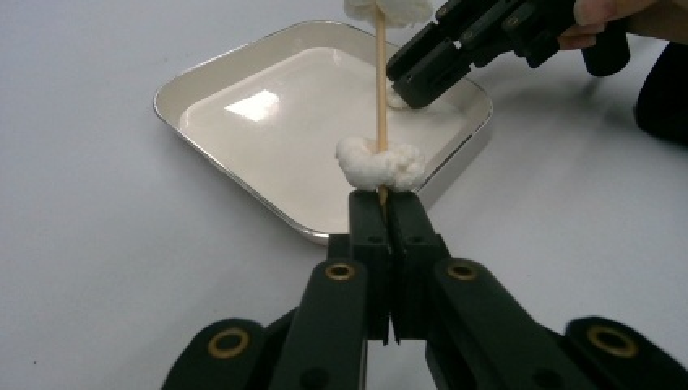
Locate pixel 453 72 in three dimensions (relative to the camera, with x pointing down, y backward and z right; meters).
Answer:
(-0.069, -0.197, 0.061)

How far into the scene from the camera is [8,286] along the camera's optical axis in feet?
0.444

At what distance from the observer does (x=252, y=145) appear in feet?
0.630

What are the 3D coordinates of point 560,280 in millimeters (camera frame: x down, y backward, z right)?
(37, -153, 95)

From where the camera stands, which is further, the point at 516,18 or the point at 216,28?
the point at 216,28

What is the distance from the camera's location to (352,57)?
257 mm

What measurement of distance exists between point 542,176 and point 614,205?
0.037 meters

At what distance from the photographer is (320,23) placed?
0.836ft

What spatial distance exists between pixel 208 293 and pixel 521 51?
0.183 m

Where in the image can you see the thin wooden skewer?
(382, 90)

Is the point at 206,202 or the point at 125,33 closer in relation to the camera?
the point at 206,202

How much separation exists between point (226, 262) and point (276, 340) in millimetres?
94

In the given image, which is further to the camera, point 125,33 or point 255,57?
point 125,33

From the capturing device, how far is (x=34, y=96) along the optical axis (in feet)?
0.685

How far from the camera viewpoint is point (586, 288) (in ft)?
0.497

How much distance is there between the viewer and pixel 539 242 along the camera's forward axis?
0.166 meters

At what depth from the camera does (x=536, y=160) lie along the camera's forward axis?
20.3cm
